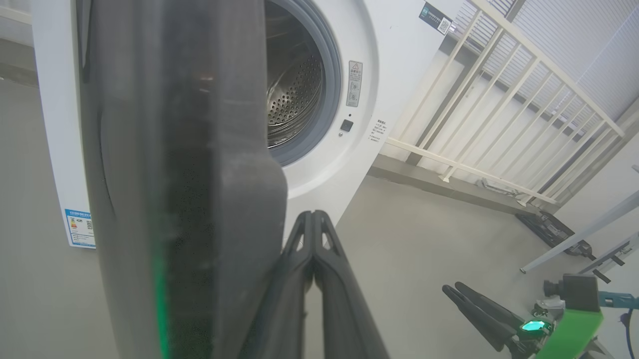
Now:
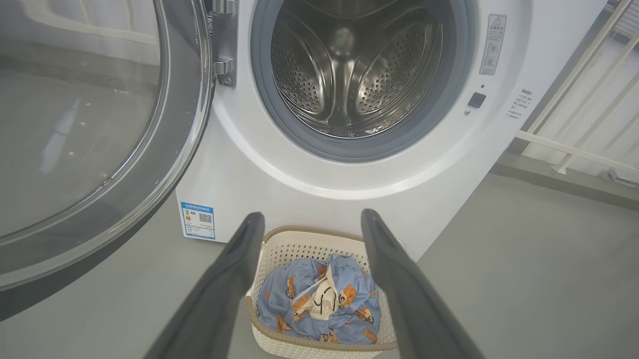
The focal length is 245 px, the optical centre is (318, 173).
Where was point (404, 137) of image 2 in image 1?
[292, 151]
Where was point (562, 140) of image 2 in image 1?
[446, 155]
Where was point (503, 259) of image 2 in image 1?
[390, 253]
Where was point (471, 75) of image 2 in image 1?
[340, 106]
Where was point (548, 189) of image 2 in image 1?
[435, 194]
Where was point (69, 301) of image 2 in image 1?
out of view
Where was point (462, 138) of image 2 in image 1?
[338, 154]
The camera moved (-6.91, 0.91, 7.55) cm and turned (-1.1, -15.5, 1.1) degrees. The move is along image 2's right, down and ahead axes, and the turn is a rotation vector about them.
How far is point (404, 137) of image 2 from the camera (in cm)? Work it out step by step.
In image 1: (292, 151)
Lens distortion: small
With the camera's turn undone = (292, 151) rotated by (1.1, 15.5, -1.1) degrees = (358, 146)
Parallax in x = 358 - 404 = -46 px
Pixels from centre = 358 - 318 = 40 px
Depth = (focal length * move right - pixels from centre * move ahead) / parallax = (245 * (-6.91) - 40 * 7.55) / (-46) = (-1692.95 - 302) / (-46) = -1994.95 / (-46) = 43.4 cm
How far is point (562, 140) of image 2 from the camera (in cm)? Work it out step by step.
In image 1: (446, 155)
Lens distortion: too large to triangulate
Estimated depth: about 137.8 cm
